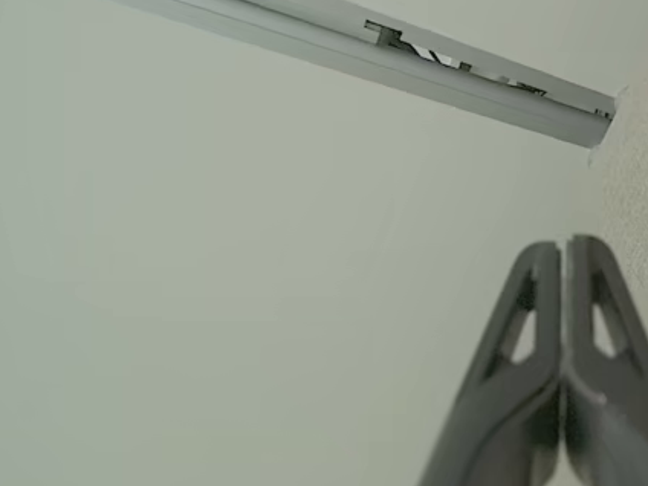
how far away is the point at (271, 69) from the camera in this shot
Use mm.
About 771 millimetres.

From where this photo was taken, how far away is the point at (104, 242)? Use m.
About 0.891 metres.

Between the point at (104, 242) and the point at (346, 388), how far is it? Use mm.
About 308 millimetres.

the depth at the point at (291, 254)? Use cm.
About 86.2 centimetres.

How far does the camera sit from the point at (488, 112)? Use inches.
About 29.4 inches.

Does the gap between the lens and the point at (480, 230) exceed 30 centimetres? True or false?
True.

